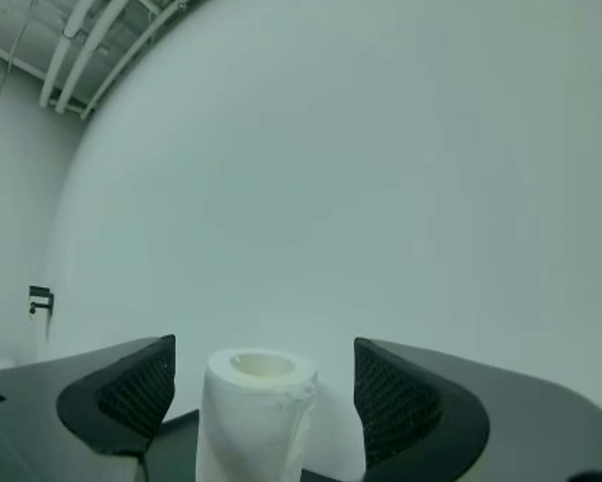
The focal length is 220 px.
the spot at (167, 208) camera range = 28.1 cm
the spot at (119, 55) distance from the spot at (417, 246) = 201.1 cm
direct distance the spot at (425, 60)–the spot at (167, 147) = 41.1 cm
